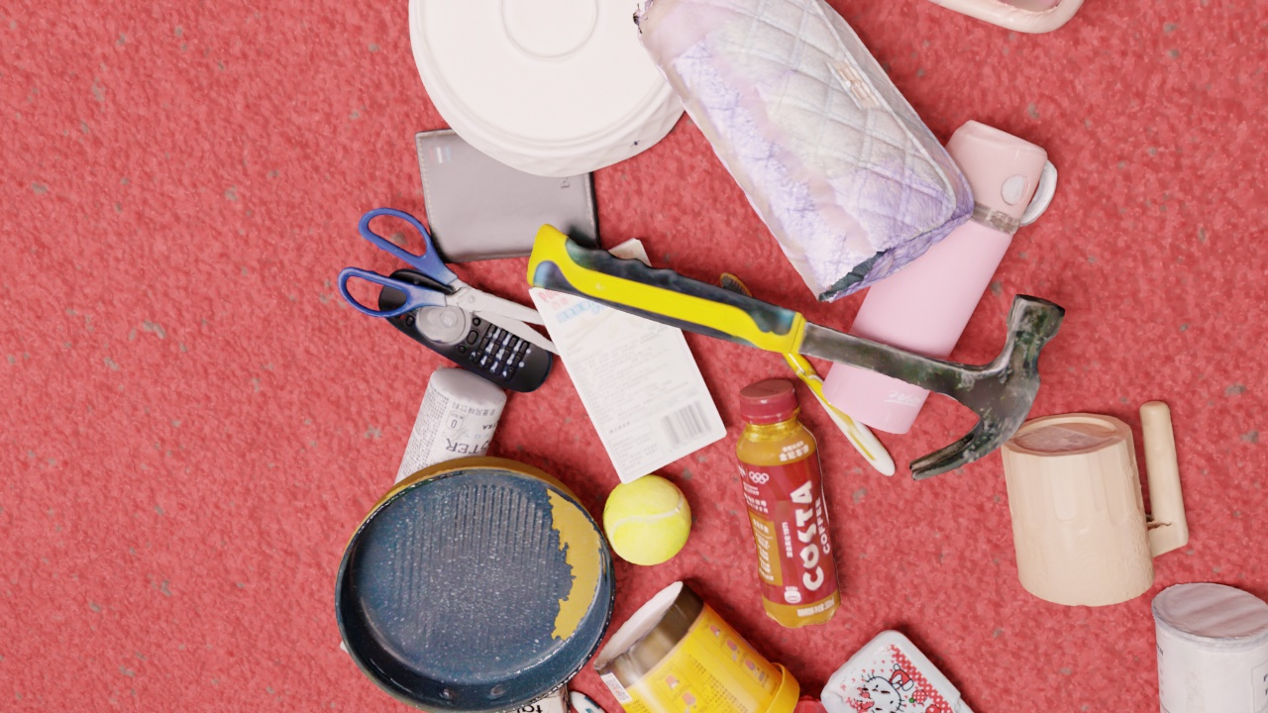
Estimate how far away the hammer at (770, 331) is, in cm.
57.4
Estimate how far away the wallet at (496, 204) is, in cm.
64.2
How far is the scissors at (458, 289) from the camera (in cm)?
64.6
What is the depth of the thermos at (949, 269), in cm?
59.2
